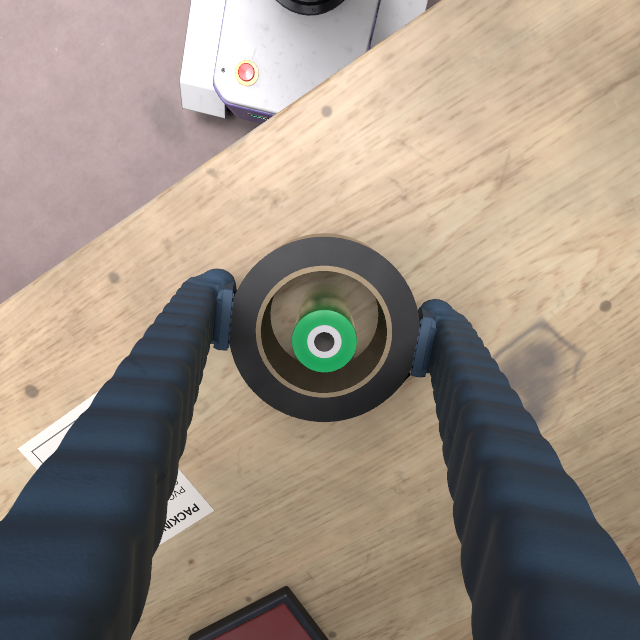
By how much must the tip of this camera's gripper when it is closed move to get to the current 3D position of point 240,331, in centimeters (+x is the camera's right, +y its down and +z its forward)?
(-5.1, 0.7, -3.1)

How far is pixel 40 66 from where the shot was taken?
113.5 centimetres

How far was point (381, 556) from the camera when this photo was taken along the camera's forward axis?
397 millimetres

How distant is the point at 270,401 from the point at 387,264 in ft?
0.362

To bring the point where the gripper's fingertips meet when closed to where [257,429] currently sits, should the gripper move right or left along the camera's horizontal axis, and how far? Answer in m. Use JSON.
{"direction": "left", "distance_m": 0.054}

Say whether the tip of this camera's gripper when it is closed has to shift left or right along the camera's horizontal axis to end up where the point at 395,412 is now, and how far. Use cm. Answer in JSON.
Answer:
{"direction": "right", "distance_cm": 5.8}

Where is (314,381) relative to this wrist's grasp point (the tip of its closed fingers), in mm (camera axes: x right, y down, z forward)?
(-6, 40, -6)

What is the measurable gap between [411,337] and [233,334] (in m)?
0.107

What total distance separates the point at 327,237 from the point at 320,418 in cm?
11.2

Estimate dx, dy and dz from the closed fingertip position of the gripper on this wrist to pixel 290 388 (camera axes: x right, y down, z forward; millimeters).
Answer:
(-21, 42, -24)

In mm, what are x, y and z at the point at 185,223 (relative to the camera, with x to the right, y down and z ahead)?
(-99, -71, 333)

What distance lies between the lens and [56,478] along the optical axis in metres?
0.082

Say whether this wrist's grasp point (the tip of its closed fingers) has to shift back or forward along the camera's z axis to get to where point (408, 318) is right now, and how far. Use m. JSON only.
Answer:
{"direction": "back", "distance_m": 0.035}

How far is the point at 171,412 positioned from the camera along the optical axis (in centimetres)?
11.9

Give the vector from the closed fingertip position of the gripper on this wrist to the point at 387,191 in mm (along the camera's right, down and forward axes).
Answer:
(46, -93, 22)

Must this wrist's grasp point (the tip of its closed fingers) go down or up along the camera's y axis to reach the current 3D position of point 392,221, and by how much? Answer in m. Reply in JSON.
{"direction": "up", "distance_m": 0.072}

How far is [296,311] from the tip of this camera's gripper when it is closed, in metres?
0.049

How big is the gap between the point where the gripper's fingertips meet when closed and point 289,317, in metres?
0.052

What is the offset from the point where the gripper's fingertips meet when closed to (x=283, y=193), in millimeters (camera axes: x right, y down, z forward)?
(-29, -92, 24)

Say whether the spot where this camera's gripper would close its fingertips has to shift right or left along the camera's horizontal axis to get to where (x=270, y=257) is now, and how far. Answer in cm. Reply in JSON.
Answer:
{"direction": "left", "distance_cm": 3.1}
